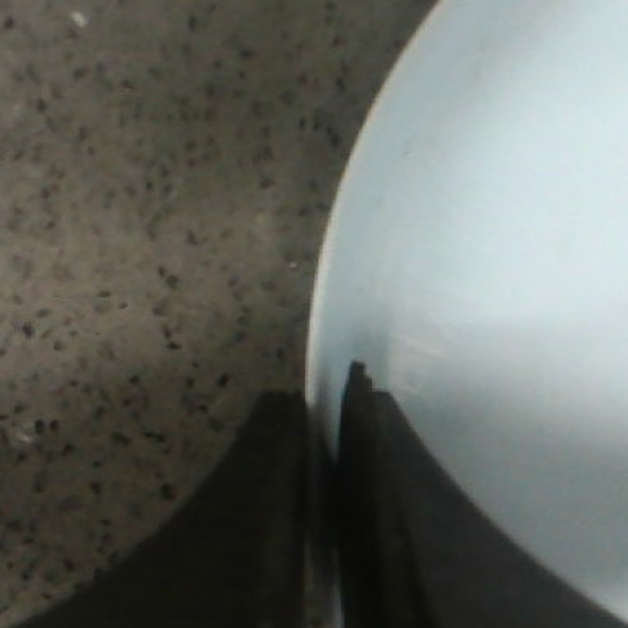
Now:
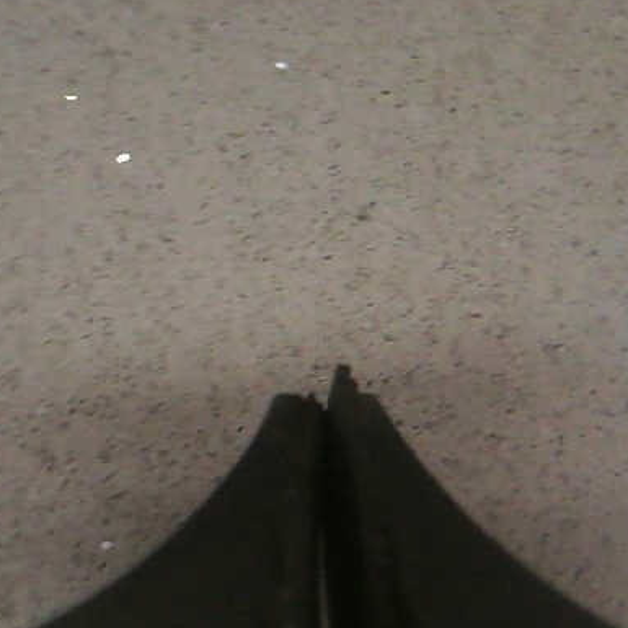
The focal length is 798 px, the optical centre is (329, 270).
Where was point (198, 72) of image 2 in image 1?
out of view
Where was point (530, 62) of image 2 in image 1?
out of view
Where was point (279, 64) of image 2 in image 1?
out of view
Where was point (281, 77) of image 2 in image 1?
out of view
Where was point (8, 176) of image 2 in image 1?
out of view
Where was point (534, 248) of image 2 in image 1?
out of view
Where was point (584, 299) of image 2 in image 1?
out of view
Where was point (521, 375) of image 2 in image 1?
out of view
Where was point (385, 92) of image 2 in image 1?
out of view
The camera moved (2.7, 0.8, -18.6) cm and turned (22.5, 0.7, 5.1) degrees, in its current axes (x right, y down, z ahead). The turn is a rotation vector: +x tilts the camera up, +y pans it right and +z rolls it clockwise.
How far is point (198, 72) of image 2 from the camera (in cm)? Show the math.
In image 1: out of view, so can't triangulate
Estimated depth ≈ 36.2 cm
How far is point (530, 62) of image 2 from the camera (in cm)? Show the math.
In image 1: out of view, so can't triangulate
Estimated depth ≈ 37.6 cm
